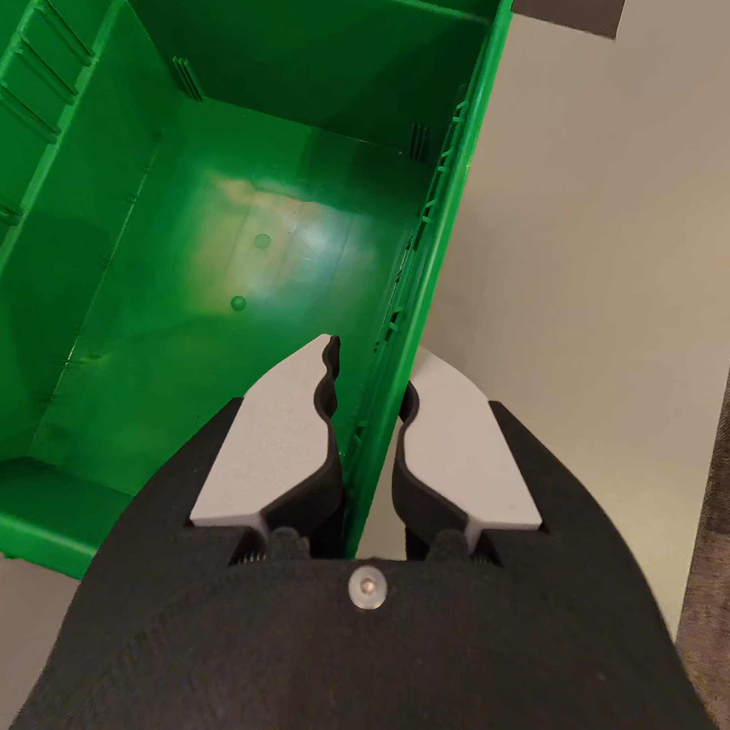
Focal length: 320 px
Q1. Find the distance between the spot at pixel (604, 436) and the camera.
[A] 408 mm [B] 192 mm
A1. B

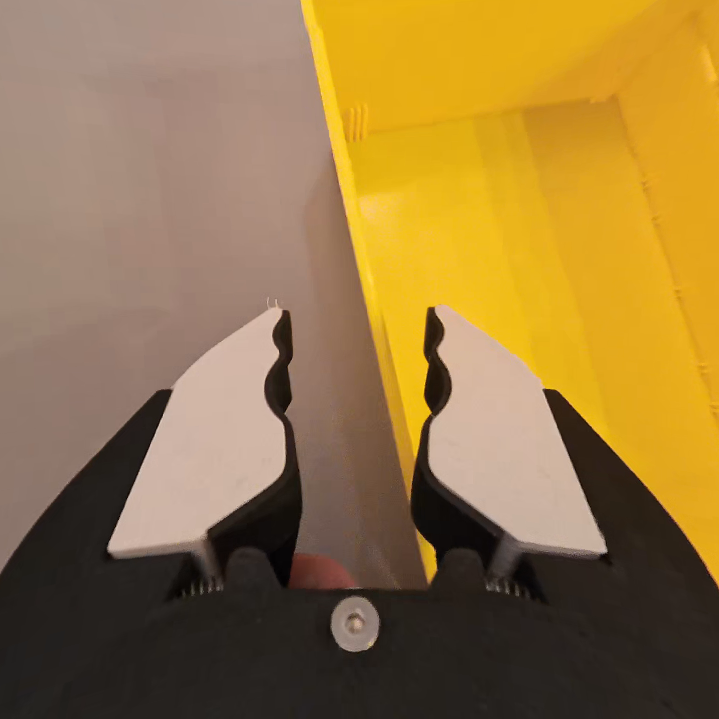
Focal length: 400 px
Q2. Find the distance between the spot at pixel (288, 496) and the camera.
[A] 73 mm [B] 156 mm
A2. A

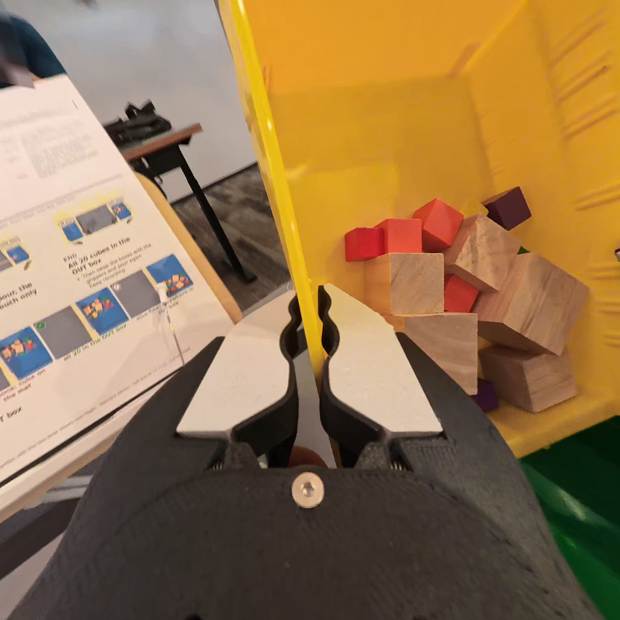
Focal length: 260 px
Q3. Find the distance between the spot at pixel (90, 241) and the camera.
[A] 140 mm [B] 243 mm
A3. B

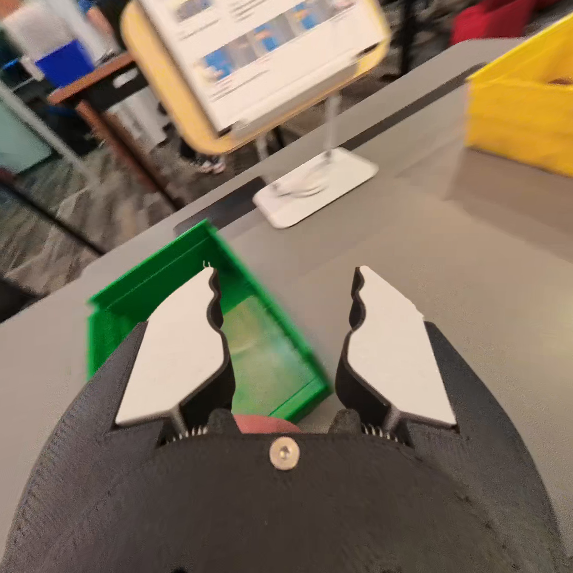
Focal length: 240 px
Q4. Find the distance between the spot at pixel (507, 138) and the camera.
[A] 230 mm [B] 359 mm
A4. B

